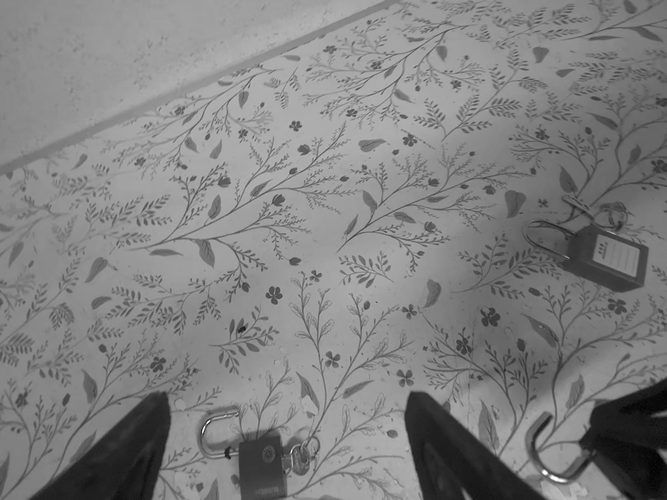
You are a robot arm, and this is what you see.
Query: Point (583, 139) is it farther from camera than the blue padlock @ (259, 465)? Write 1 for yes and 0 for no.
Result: 1
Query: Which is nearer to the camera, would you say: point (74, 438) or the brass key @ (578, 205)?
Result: Point (74, 438).
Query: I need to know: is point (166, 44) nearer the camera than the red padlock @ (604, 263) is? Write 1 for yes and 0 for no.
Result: 0
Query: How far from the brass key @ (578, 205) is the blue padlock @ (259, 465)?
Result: 37.3 cm.
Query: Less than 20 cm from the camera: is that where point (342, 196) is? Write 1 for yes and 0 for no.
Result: 0
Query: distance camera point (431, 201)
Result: 32.4 cm.
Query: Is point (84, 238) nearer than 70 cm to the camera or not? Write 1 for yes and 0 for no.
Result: 1
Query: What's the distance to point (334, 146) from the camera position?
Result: 35.1 cm.
